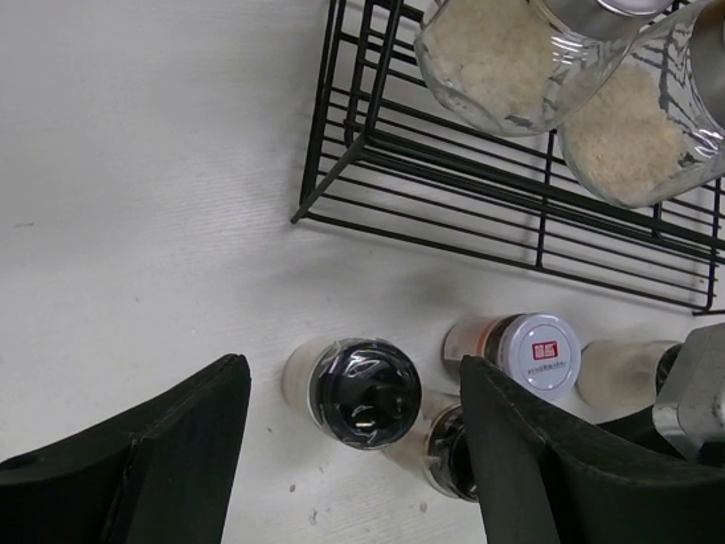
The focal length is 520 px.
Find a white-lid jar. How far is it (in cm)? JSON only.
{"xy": [533, 347], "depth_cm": 34.7}
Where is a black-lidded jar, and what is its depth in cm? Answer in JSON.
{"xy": [357, 387], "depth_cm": 28.4}
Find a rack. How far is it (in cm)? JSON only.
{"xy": [389, 183], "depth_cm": 42.1}
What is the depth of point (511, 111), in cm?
24.7
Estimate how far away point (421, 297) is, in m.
0.425
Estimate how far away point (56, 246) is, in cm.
33.6
